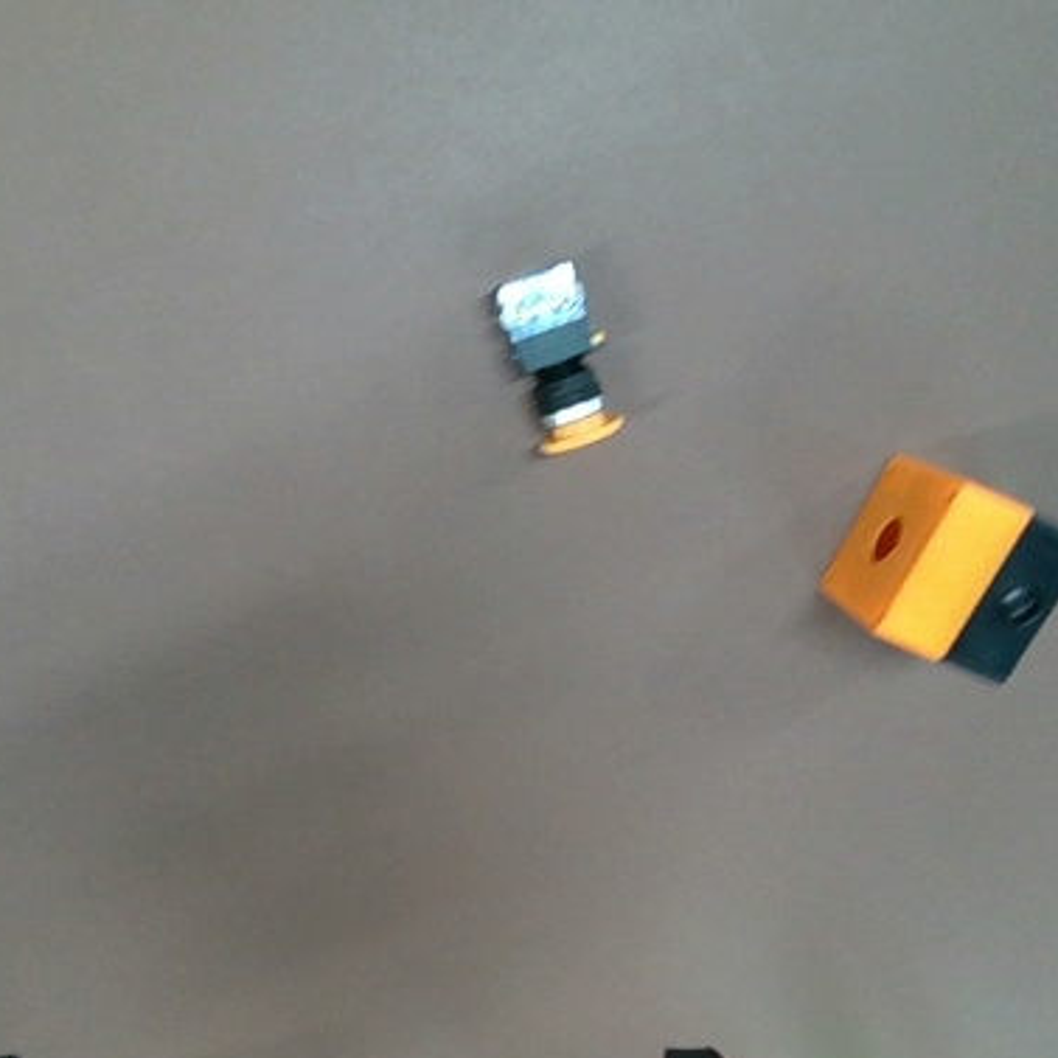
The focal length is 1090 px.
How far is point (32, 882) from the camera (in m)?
0.595
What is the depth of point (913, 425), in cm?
50.4
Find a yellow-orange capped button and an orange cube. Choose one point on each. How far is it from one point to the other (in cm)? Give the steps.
Yellow-orange capped button: at (557, 366), depth: about 47.3 cm
Orange cube: at (944, 559), depth: about 45.1 cm
Difference in the image plane: about 18.1 cm
Depth difference = 47.3 - 45.1 = 2.2 cm
Total distance = sqrt(difference in the image plane^2 + depth difference^2) = sqrt(18.1^2 + 2.2^2) = 18.2 cm
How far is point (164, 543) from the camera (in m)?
0.526
